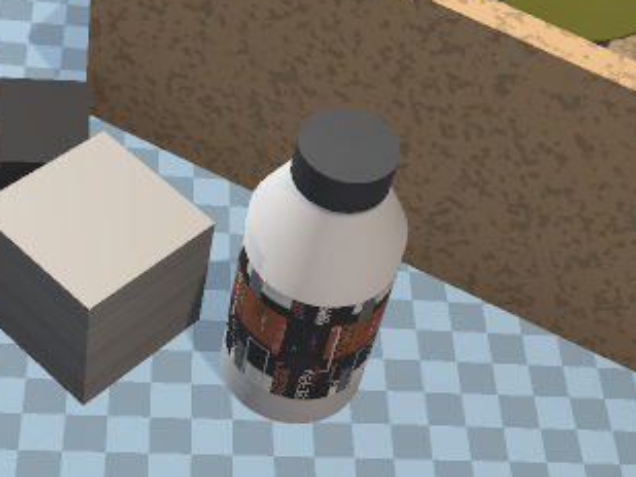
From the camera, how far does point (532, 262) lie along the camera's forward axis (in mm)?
460

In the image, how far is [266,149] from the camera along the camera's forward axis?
0.482 m

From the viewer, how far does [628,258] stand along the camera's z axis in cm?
43.9

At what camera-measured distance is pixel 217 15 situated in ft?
1.469

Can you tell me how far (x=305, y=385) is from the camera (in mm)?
420

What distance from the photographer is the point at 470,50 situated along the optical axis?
0.410m

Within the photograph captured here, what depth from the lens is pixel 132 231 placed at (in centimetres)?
41.1

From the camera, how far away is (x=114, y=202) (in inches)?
16.43
